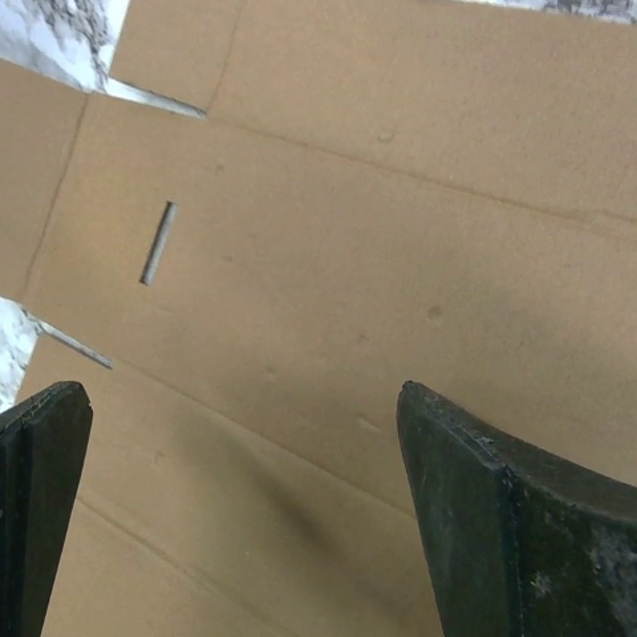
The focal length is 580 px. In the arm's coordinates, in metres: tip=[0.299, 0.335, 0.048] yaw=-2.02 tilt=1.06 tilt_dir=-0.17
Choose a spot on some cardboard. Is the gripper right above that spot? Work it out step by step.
Cardboard: at (490, 193)
Spot straight below the gripper: (290, 394)
Error right in the picture ≈ 0.061 m
Error up in the picture ≈ 0.054 m
Picture right, in the arm's axes = (cos(yaw), sin(yaw)) = (cos(-2.02), sin(-2.02)) = (-0.434, -0.901)
Picture up, in the arm's axes = (-sin(yaw), cos(yaw)) = (0.901, -0.434)
Move = error right · picture right + error up · picture up = 0.061 · (-0.434, -0.901) + 0.054 · (0.901, -0.434) = (0.022, -0.078) m
Goal = tip + move = (0.299, 0.335) + (0.022, -0.078) = (0.321, 0.257) m
Length of the move = √(0.022² + (-0.078)²) = 0.081 m
Lined up (within 0.02 m)? 0.081 ≥ 0.02, so no
